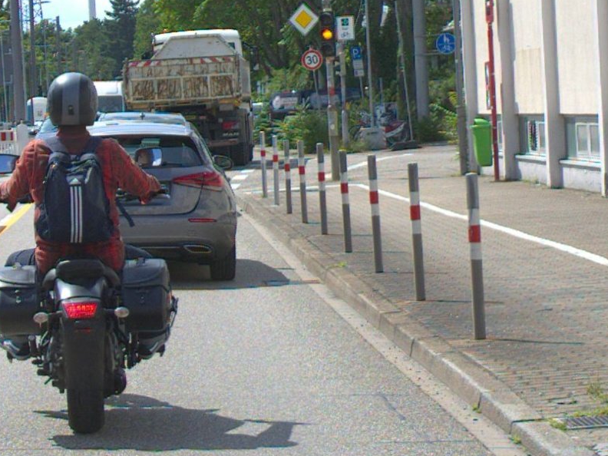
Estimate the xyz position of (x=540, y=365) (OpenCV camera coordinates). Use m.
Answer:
(1.26, 0.73, 14.19)

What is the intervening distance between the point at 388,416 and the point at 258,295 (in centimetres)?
889

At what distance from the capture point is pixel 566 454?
1085cm

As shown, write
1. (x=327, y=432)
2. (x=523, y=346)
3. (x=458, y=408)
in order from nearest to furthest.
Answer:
(x=327, y=432), (x=458, y=408), (x=523, y=346)

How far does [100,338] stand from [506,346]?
4.49m

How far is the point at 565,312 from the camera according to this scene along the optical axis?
56.3ft

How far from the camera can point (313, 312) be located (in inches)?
770

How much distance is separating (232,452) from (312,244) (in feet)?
54.3

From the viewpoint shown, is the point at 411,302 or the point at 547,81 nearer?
the point at 411,302

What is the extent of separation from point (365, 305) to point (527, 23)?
2095 centimetres

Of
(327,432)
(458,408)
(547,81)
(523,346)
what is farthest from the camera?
(547,81)

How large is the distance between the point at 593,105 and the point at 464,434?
23838 mm

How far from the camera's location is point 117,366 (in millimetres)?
11267

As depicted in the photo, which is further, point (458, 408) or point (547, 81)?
point (547, 81)

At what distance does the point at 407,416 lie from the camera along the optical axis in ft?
41.7

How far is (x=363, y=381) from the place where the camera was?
47.6ft

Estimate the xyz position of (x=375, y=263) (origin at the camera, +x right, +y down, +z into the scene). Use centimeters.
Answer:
(63, 31, 2324)

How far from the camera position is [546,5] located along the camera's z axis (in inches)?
1544

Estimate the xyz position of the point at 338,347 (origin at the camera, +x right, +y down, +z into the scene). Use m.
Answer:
(0.22, 0.75, 16.70)

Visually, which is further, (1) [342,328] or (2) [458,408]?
(1) [342,328]

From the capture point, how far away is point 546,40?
39380 millimetres

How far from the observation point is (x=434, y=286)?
2015 cm

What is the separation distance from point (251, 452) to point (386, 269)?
10986 millimetres
